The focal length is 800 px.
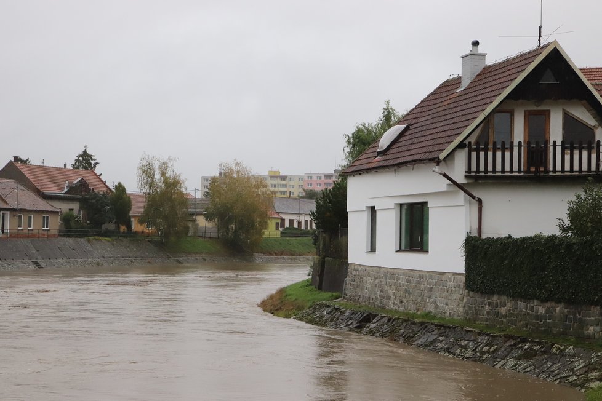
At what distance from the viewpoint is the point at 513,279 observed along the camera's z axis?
1739 centimetres

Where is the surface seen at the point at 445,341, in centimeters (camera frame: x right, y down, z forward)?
(338, 329, 1867)

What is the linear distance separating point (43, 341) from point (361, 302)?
957 cm

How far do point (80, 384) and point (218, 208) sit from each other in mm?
64481

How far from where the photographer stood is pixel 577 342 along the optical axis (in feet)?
50.2

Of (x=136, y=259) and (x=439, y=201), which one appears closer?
(x=439, y=201)

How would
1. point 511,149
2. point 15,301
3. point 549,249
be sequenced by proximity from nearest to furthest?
point 549,249, point 511,149, point 15,301

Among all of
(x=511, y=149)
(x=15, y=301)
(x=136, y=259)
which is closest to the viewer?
(x=511, y=149)

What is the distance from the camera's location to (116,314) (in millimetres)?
27344

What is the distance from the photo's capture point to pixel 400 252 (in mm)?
22594

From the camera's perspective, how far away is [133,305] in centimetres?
3097

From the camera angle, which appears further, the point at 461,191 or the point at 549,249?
the point at 461,191

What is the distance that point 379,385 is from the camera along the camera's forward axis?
14945 millimetres

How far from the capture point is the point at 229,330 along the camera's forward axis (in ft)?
75.8

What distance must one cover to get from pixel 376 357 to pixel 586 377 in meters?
5.14

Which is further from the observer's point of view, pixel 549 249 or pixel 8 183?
pixel 8 183

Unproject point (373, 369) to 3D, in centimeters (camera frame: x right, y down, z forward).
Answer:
(150, 351, 1648)

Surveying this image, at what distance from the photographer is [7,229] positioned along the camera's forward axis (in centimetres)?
6425

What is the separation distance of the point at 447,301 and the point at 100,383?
916 cm

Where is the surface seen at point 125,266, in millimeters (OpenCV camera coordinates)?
(-14196, 5314, 64625)

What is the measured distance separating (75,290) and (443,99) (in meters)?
21.9

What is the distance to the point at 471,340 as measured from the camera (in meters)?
17.9

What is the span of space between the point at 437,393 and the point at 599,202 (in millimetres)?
5639
